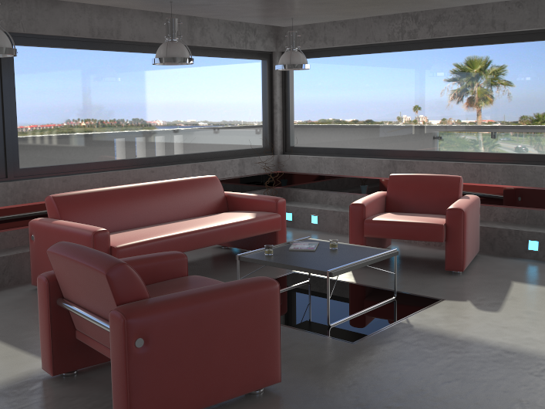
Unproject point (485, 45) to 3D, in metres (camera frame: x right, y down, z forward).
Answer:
(2.49, -1.86, 8.06)

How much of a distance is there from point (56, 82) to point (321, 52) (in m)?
3.83

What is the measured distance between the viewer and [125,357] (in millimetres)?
3415

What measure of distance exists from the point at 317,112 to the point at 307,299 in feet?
14.1

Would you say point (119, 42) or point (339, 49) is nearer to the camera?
point (119, 42)

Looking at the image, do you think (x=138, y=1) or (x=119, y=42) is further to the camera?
(x=119, y=42)

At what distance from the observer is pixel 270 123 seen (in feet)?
32.7

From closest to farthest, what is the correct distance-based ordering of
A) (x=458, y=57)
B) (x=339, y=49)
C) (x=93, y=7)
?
1. (x=93, y=7)
2. (x=458, y=57)
3. (x=339, y=49)

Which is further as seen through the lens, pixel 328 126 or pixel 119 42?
pixel 328 126

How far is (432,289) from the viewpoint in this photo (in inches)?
248

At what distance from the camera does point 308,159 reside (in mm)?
9669

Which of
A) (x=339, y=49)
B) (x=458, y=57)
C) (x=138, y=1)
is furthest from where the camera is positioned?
(x=339, y=49)

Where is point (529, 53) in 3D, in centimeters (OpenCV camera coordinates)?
(289, -170, 776)

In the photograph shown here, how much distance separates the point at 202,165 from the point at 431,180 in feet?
9.64

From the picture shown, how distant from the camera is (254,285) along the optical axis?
3.92 meters

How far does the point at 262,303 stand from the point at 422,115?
5.41 meters

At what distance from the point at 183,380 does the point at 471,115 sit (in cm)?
581

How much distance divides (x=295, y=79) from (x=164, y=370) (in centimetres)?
693

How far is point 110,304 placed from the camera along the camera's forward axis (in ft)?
11.9

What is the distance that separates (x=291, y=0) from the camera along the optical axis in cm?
625

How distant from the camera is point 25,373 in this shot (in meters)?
4.37

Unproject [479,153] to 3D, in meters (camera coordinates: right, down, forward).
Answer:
(2.45, -0.61, 8.22)

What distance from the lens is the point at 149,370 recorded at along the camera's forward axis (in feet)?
11.4
